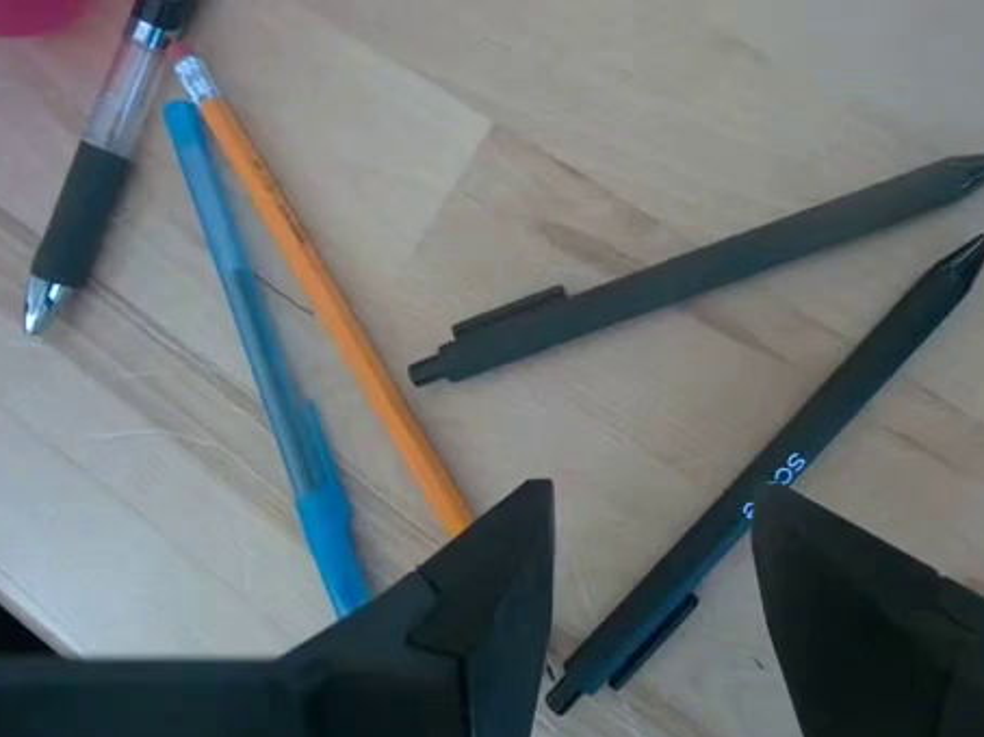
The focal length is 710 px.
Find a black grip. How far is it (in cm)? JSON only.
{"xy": [100, 185], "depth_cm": 19.0}
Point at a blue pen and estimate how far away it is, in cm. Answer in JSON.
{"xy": [261, 345], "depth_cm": 18.4}
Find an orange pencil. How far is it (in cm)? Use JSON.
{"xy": [328, 326], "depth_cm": 18.1}
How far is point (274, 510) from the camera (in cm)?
18.9
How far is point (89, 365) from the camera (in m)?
0.20
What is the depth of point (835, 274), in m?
0.16
